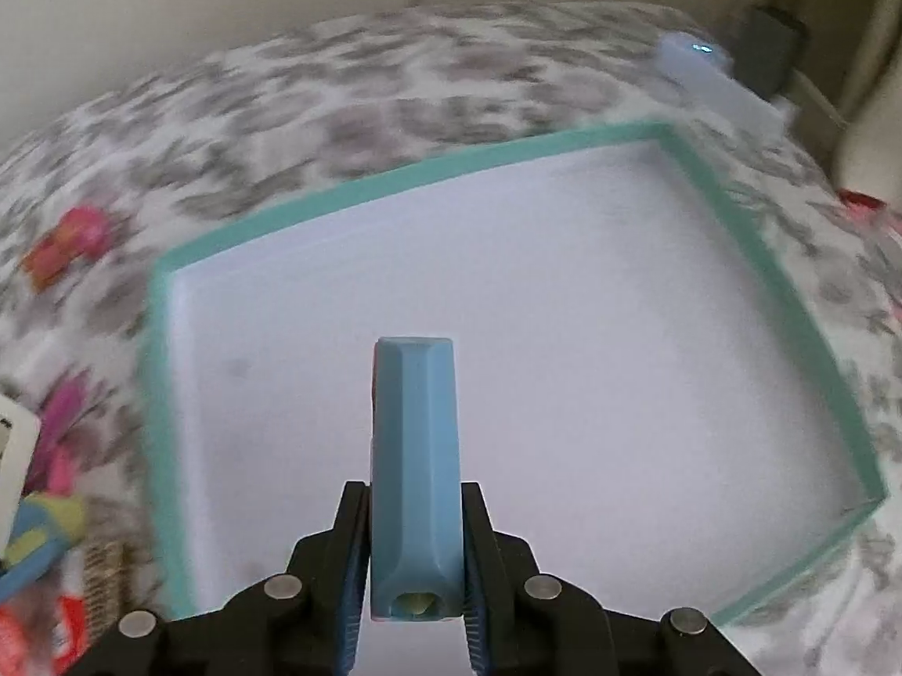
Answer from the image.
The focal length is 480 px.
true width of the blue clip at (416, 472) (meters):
0.02
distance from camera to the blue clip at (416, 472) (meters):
0.10
